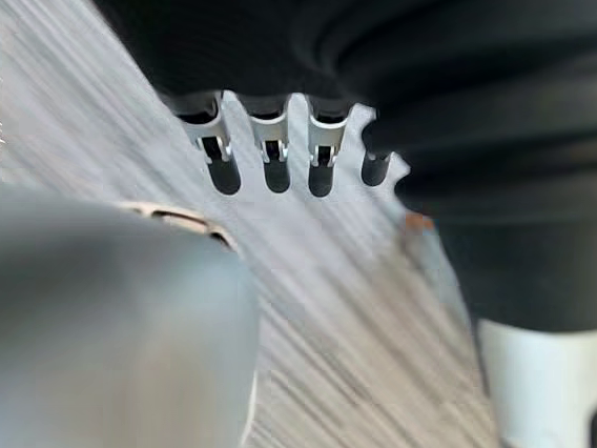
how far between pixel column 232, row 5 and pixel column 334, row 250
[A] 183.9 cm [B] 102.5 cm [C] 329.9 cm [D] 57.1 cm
[D] 57.1 cm
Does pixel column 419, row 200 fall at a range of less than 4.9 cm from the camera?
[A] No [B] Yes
[A] No
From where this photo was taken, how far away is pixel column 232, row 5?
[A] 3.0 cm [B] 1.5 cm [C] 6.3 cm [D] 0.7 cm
[C] 6.3 cm
